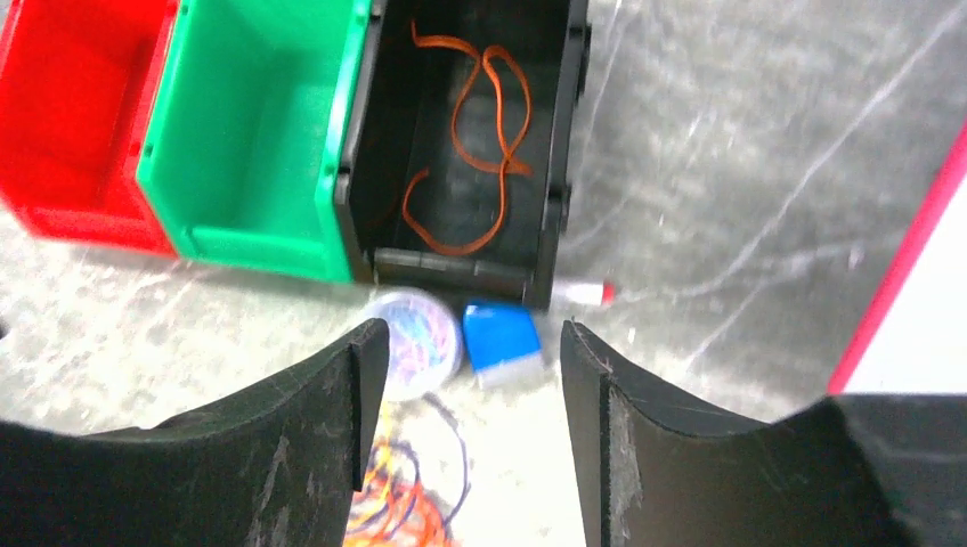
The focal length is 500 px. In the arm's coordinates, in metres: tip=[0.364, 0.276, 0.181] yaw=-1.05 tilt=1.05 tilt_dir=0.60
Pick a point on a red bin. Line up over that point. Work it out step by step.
Red bin: at (70, 103)
Spot straight below the gripper: (517, 346)
Error right in the picture: about -0.314 m
Error up in the picture: about 0.168 m
Picture right, in the arm's axes = (cos(yaw), sin(yaw)) = (cos(-1.05), sin(-1.05)) = (0.498, -0.867)
Picture up, in the arm's axes = (-sin(yaw), cos(yaw)) = (0.867, 0.498)
Move = error right * picture right + error up * picture up = -0.314 * (0.498, -0.867) + 0.168 * (0.867, 0.498) = (-0.011, 0.356) m
Target = tip + move = (0.364, 0.276) + (-0.011, 0.356) = (0.353, 0.632) m
Length of the move = sqrt((-0.011)^2 + 0.356^2) = 0.356 m
Already lined up (within 0.02 m)? 0.356 >= 0.02, so no
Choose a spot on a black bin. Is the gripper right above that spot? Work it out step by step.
Black bin: at (563, 137)
Spot straight below the gripper: (517, 346)
Error right in the picture: about 0.029 m
Error up in the picture: about 0.103 m
Picture right, in the arm's axes = (cos(yaw), sin(yaw)) = (cos(-1.05), sin(-1.05)) = (0.498, -0.867)
Picture up, in the arm's axes = (-sin(yaw), cos(yaw)) = (0.867, 0.498)
Move = error right * picture right + error up * picture up = 0.029 * (0.498, -0.867) + 0.103 * (0.867, 0.498) = (0.104, 0.026) m
Target = tip + move = (0.364, 0.276) + (0.104, 0.026) = (0.468, 0.302) m
Length of the move = sqrt(0.104^2 + 0.026^2) = 0.107 m
Lined up (within 0.02 m)? 0.107 >= 0.02, so no
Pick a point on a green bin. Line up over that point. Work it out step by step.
Green bin: at (251, 114)
Spot straight below the gripper: (517, 346)
Error right in the picture: about -0.194 m
Error up in the picture: about 0.167 m
Picture right, in the arm's axes = (cos(yaw), sin(yaw)) = (cos(-1.05), sin(-1.05)) = (0.498, -0.867)
Picture up, in the arm's axes = (-sin(yaw), cos(yaw)) = (0.867, 0.498)
Move = error right * picture right + error up * picture up = -0.194 * (0.498, -0.867) + 0.167 * (0.867, 0.498) = (0.048, 0.251) m
Target = tip + move = (0.364, 0.276) + (0.048, 0.251) = (0.412, 0.527) m
Length of the move = sqrt(0.048^2 + 0.251^2) = 0.256 m
Already lined up (within 0.02 m)? 0.256 >= 0.02, so no
